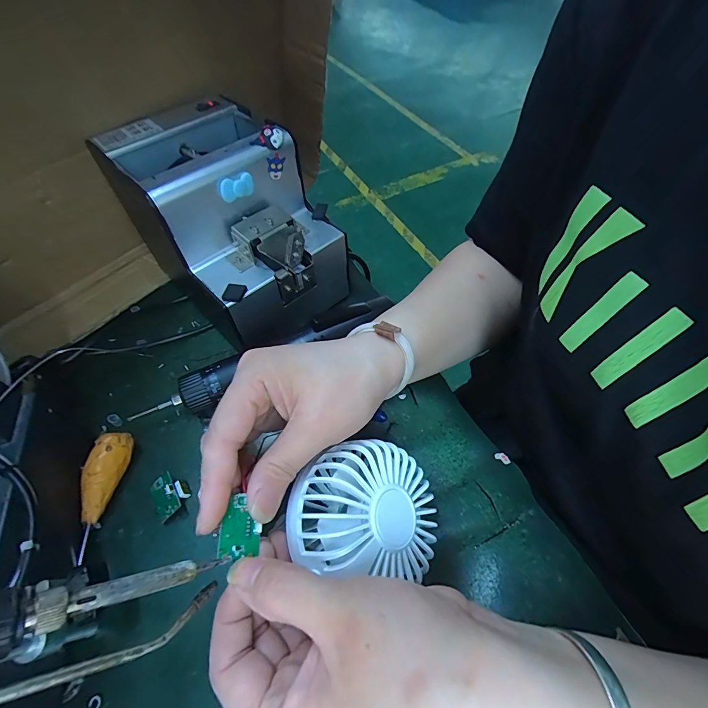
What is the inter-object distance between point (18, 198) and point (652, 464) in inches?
18.25

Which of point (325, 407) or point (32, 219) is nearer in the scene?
point (325, 407)

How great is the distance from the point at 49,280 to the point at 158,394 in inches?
6.00

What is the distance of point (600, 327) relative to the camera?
19.7 cm

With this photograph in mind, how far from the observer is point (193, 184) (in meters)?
0.27

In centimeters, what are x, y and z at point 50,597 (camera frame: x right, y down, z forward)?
(-10.3, 8.2, 12.5)

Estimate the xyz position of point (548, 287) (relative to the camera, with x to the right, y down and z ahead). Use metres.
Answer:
(0.120, -0.042, 0.227)

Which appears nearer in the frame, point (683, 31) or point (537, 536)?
point (683, 31)

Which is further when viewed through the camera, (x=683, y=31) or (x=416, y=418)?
(x=416, y=418)

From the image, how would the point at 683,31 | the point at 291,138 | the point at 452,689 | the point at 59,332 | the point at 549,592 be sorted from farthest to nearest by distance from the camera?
the point at 59,332
the point at 291,138
the point at 549,592
the point at 683,31
the point at 452,689

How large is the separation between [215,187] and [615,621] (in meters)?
0.39

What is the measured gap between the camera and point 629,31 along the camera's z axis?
0.17 metres

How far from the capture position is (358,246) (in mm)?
1579

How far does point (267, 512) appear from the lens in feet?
0.62

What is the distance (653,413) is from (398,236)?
1515 mm

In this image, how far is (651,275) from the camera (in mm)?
177

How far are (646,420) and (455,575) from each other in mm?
150

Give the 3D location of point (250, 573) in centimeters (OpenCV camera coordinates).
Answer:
(-4.8, 10.0, 16.8)

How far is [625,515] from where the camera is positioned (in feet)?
0.69

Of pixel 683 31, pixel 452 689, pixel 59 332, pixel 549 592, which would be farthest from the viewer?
pixel 59 332

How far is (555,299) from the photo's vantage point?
221 millimetres

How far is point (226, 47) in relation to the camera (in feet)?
1.27

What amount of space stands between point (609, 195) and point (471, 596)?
246 millimetres
